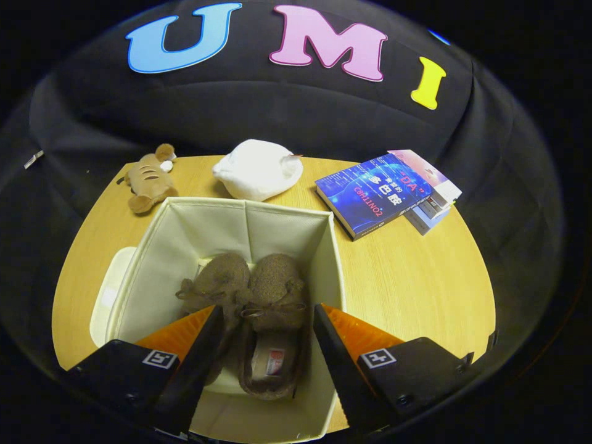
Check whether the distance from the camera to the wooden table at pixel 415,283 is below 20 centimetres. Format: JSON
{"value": false}
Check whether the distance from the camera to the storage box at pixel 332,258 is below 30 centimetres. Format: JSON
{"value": true}
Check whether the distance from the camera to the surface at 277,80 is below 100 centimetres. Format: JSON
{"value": true}
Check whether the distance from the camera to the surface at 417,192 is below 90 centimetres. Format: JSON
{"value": true}
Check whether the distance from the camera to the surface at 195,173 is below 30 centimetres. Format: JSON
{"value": false}
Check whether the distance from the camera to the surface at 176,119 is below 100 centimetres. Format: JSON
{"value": true}
